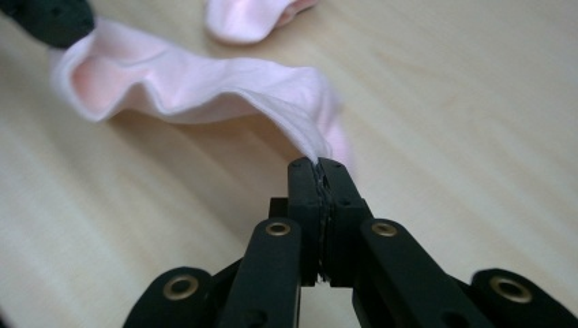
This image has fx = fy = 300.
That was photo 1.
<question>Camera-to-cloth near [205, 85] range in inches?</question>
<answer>6.4</answer>
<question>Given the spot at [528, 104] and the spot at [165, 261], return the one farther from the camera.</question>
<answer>spot at [528, 104]</answer>
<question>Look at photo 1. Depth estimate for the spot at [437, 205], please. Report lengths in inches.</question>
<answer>6.8</answer>
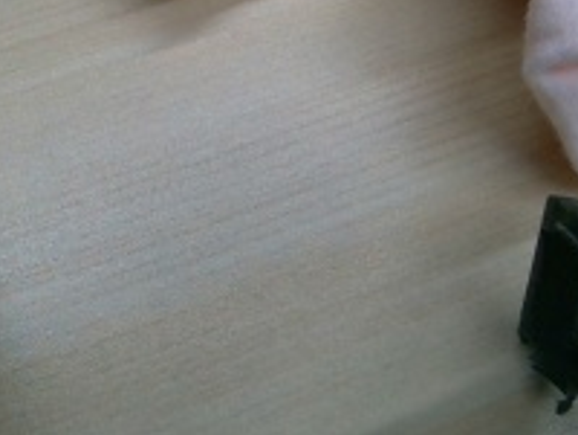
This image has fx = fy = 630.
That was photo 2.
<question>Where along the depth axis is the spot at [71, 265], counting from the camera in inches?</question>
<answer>3.9</answer>
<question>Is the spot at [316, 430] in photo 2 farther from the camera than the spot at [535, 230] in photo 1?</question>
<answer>no</answer>
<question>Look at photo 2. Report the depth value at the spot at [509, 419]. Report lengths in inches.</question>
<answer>4.0</answer>
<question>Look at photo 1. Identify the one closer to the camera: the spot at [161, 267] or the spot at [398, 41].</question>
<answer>spot at [161, 267]</answer>
